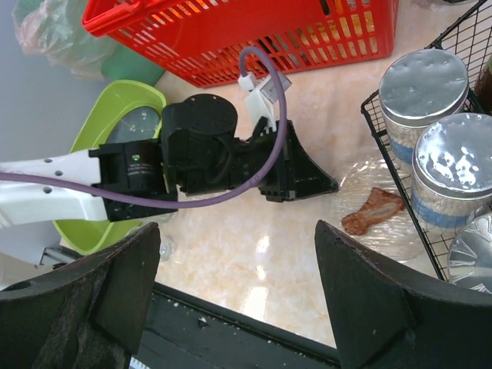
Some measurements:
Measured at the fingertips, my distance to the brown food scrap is 28.5 centimeters.
